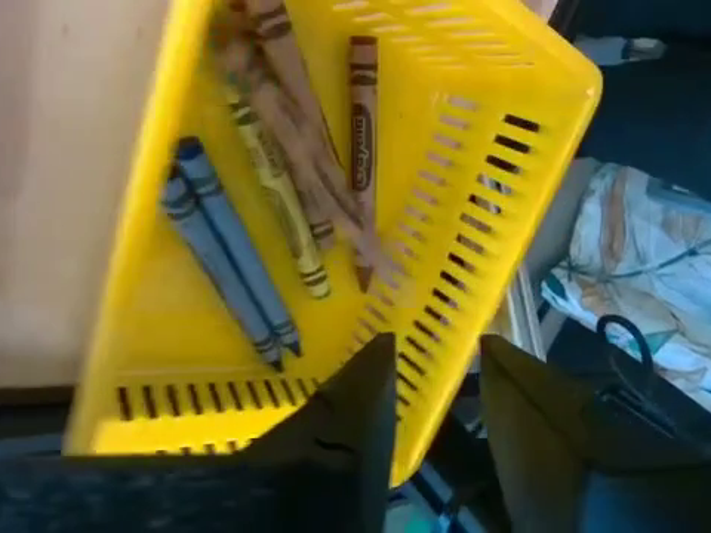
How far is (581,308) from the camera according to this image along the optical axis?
69.55 inches

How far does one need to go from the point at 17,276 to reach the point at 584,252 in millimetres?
1898

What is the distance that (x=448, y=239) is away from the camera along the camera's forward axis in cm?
16.2

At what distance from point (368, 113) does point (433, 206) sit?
3.9cm

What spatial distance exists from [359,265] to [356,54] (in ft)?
0.239

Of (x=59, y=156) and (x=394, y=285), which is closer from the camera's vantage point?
(x=59, y=156)

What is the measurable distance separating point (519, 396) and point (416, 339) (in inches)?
3.64

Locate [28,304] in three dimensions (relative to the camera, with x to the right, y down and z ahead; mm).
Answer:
(-90, 11, 140)

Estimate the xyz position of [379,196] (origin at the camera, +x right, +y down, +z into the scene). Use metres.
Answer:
(0.009, -0.026, 0.175)

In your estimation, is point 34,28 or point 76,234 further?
point 76,234

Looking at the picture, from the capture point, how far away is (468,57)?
0.139m

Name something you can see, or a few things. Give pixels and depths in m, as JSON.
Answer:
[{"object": "yellow bin", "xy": [467, 222], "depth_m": 0.159}]

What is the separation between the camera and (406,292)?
0.573 ft

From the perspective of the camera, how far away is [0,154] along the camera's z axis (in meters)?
0.121

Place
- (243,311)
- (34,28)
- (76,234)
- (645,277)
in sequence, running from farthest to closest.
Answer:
(645,277) > (243,311) > (76,234) > (34,28)

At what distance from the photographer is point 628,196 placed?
5.159ft

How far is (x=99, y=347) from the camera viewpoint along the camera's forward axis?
9.9 centimetres

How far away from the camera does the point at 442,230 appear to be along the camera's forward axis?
16.4 cm
